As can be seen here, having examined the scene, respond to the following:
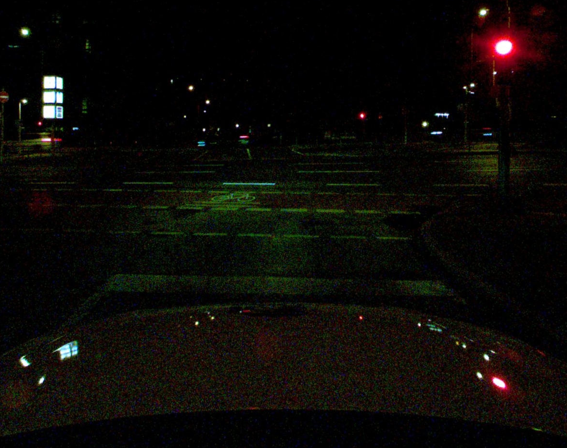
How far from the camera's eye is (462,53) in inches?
1863

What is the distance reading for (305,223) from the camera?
807 centimetres

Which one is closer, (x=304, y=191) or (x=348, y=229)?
(x=348, y=229)

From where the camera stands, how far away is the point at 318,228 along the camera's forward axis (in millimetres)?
7604

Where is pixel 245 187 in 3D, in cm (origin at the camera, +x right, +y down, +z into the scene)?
(-102, -94, 1250)

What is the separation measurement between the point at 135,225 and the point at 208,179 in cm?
697

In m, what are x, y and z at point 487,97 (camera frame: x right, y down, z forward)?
(21.32, -12.92, 48.17)

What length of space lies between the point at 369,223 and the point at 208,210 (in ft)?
10.0

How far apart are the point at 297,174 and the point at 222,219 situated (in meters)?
8.03

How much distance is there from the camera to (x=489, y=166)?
18.0 metres

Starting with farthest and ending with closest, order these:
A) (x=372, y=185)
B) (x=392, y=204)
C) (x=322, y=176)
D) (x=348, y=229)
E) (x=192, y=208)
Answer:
(x=322, y=176), (x=372, y=185), (x=392, y=204), (x=192, y=208), (x=348, y=229)

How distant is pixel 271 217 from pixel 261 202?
1782mm

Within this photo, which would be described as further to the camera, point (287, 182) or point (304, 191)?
point (287, 182)

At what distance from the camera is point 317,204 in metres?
9.88

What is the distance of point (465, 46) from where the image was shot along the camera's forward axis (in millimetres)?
46526

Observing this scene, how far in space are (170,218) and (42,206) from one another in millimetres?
3060

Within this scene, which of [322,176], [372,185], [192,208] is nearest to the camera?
[192,208]

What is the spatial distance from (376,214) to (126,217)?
4561 mm

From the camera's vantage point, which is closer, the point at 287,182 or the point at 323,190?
the point at 323,190

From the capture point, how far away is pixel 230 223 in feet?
26.1

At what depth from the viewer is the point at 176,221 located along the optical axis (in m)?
7.91

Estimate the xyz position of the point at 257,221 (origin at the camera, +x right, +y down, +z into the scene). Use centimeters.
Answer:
(-45, -4, 808)

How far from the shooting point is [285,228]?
24.8ft
